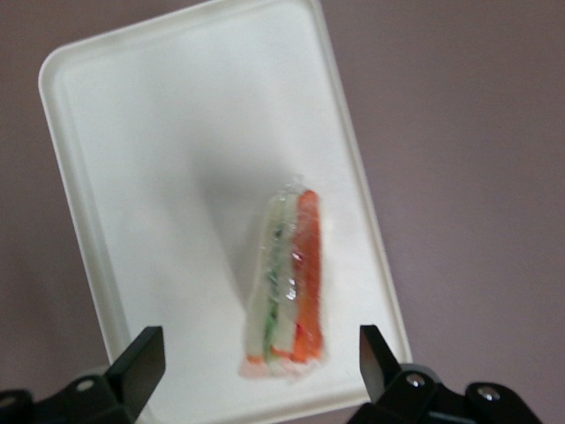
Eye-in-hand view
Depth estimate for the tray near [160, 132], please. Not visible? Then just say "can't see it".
31.6 cm

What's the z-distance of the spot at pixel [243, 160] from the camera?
31.2 cm

